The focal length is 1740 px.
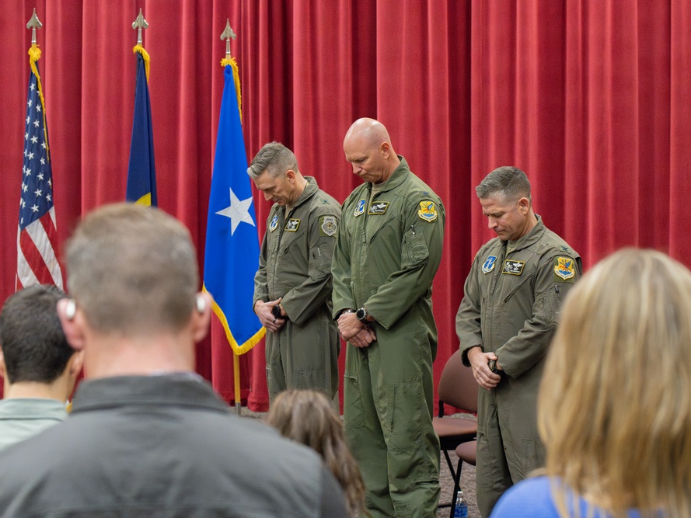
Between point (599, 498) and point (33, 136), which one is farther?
point (33, 136)

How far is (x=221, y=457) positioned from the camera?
1.91 m

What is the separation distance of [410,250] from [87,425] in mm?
5464

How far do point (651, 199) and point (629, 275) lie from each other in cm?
805

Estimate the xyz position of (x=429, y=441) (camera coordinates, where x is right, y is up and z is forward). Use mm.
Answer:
(349, -759, 7256)

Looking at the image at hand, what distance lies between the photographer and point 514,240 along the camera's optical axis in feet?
22.6

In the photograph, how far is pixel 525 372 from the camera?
657cm

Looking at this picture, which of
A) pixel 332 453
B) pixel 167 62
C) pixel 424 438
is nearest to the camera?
pixel 332 453

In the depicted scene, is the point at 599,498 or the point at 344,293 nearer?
the point at 599,498

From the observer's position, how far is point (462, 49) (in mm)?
10966

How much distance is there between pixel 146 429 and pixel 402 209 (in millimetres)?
5569

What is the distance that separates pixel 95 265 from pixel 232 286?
24.7 feet

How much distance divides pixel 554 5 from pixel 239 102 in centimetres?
198

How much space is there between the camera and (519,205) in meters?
6.75

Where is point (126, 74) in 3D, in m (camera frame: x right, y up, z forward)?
(-1.55, 1.30, 12.30)

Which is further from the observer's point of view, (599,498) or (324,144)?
(324,144)

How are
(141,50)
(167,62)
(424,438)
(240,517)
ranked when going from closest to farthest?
(240,517) < (424,438) < (141,50) < (167,62)

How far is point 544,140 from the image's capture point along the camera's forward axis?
10.4 meters

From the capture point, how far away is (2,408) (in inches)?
129

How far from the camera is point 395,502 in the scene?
7.20 meters

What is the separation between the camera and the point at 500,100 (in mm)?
10490

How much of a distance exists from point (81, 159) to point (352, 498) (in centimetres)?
894

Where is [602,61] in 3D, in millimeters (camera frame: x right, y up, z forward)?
(1462, 1125, 9954)
